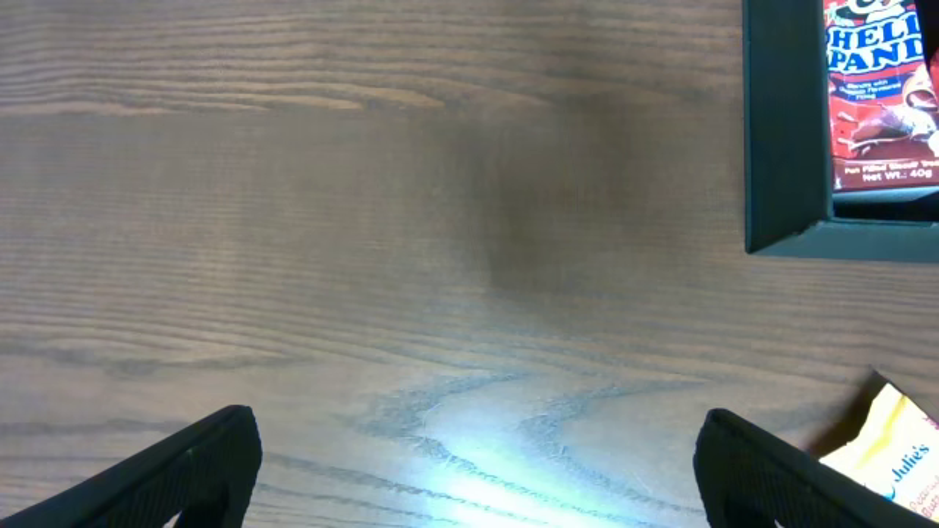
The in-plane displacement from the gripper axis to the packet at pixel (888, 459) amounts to 21.9 cm right and 13.0 cm down.
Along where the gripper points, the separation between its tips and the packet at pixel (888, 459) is 10.8 cm.
